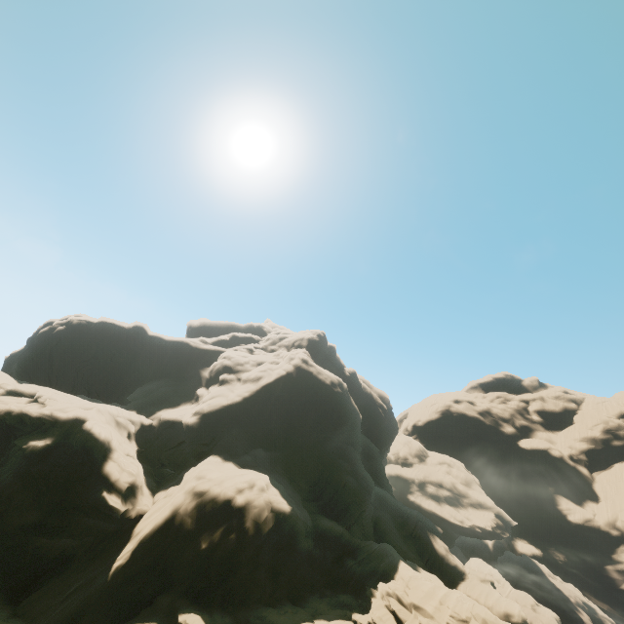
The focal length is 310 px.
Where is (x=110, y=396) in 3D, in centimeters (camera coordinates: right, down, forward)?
(-2789, 1168, 4322)

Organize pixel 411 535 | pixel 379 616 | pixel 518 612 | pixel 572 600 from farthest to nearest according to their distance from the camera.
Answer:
pixel 572 600 > pixel 411 535 > pixel 518 612 > pixel 379 616

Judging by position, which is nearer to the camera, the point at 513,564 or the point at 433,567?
the point at 433,567

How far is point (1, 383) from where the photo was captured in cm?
2784

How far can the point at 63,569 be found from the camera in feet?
75.4

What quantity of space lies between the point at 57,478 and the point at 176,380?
22.6m

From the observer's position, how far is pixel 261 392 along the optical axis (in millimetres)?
38188

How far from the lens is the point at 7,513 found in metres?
20.1

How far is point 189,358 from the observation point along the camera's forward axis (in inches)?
1820

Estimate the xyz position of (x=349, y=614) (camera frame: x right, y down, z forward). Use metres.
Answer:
(2.47, 19.94, 20.55)

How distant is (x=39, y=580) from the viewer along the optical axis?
22.2m

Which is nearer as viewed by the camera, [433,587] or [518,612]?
[433,587]

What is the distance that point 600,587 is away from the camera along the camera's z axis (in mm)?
77438

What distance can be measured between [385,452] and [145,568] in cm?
5165

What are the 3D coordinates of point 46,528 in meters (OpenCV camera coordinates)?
(-16.92, 13.82, 19.88)

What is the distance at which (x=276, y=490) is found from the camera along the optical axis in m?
26.4

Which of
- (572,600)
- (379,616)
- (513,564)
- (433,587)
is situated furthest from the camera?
(513,564)

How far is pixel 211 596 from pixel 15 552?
1327 centimetres

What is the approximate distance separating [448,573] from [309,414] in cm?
2582

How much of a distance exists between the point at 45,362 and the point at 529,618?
78586 millimetres

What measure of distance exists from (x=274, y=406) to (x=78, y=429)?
2042cm

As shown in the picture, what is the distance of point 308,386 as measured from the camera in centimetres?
4181

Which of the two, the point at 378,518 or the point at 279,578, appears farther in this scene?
the point at 378,518
